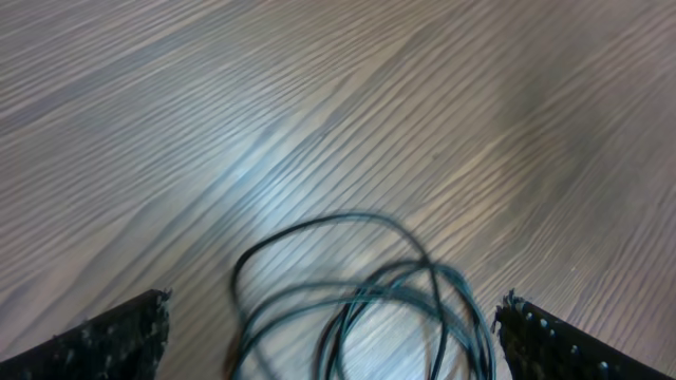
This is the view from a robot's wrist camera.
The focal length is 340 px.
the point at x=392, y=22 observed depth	300 mm.
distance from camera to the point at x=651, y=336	331 mm.
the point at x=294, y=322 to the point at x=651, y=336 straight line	350 mm.
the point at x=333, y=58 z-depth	281 mm.
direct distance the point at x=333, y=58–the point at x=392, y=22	68 mm.
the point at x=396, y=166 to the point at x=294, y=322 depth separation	38 mm.
